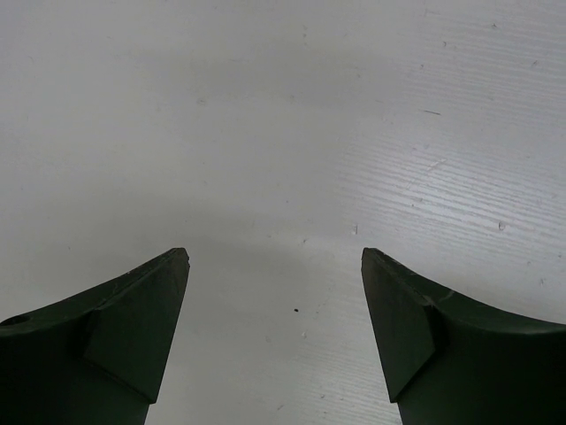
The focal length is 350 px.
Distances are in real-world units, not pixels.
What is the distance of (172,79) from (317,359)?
21.0 centimetres

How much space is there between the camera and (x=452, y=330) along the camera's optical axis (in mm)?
67

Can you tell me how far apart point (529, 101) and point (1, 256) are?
37.1 cm

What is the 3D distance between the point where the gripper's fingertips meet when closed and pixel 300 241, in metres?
0.077

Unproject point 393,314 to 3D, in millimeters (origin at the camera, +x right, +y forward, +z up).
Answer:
(33, 105, -29)

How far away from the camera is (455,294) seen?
9.1cm

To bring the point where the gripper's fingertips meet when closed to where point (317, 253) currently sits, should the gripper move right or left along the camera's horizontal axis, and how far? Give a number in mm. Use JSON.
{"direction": "right", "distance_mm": 27}

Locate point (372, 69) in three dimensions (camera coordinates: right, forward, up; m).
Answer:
(0.056, 0.220, 0.095)

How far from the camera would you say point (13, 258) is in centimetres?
24.6

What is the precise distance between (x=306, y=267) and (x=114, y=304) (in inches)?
5.84

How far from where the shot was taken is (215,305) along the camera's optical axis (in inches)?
9.08

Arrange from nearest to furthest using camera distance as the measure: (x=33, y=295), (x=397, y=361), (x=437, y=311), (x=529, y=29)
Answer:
1. (x=437, y=311)
2. (x=397, y=361)
3. (x=529, y=29)
4. (x=33, y=295)

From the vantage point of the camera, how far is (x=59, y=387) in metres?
0.068

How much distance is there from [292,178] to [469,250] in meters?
0.119

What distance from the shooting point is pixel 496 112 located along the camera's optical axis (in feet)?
0.697

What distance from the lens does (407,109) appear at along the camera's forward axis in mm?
218

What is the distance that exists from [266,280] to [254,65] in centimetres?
14.1

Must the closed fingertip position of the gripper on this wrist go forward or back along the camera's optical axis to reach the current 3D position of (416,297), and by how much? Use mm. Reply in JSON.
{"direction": "back", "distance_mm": 62}

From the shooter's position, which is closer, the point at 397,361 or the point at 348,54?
the point at 397,361

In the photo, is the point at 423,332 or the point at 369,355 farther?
the point at 369,355

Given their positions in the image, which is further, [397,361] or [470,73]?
[470,73]

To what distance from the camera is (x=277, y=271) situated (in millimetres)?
226

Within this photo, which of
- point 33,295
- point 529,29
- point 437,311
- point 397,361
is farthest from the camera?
point 33,295

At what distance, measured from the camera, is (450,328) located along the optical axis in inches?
2.68

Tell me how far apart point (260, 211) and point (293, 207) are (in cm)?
2.2

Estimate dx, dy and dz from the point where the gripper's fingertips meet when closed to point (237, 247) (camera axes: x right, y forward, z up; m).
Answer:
(-0.026, 0.080, -0.004)

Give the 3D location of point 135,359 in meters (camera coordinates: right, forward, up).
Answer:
(-0.044, 0.100, -0.041)
